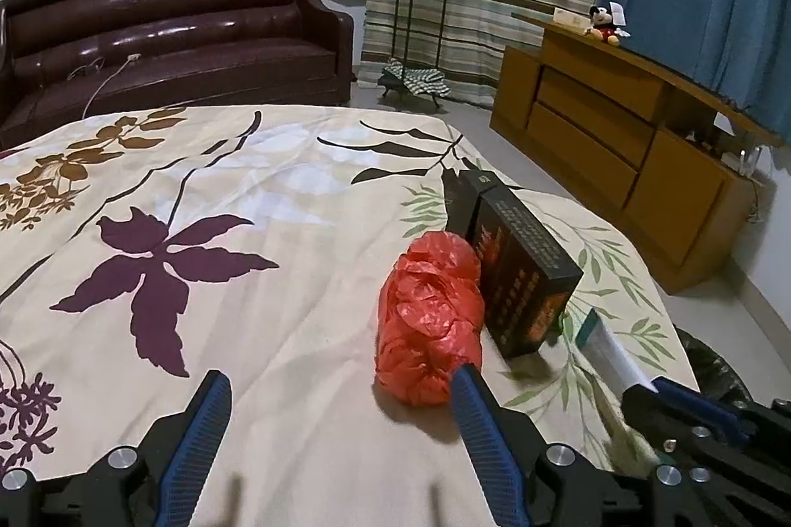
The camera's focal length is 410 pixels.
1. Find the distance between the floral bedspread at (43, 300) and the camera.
18.4 cm
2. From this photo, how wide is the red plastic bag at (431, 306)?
4.3 cm
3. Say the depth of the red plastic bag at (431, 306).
14.8 cm
